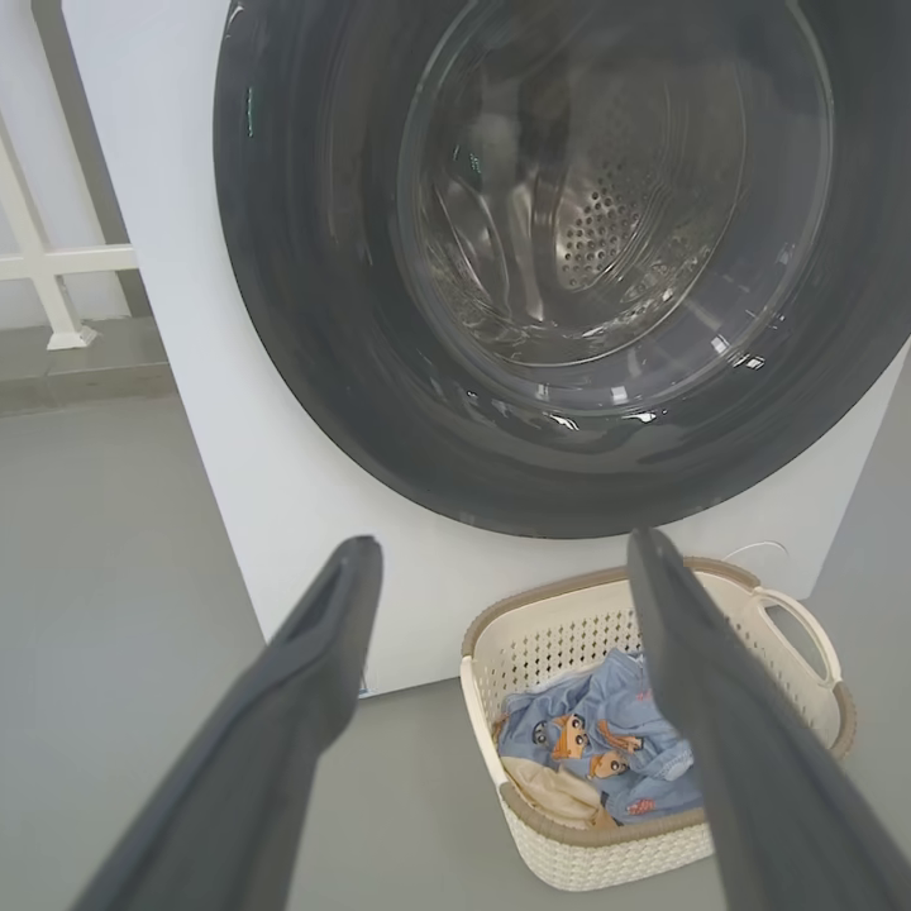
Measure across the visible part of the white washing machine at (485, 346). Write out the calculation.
Physical size ≈ 51.4 cm
Edges: (167, 346), (906, 346)
Size in the image = 906 - 167 = 739 px
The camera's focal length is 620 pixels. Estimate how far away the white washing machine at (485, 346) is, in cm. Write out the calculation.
Depth = focal length · physical size / size in the image = 620 · 51.4 / 739 = 43.1 cm
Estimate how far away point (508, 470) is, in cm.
45.6
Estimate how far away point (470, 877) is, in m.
0.480
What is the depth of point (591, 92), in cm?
40.1
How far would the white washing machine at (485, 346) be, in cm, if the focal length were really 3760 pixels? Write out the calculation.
Depth = focal length · physical size / size in the image = 3760 · 51.4 / 739 = 261.5 cm
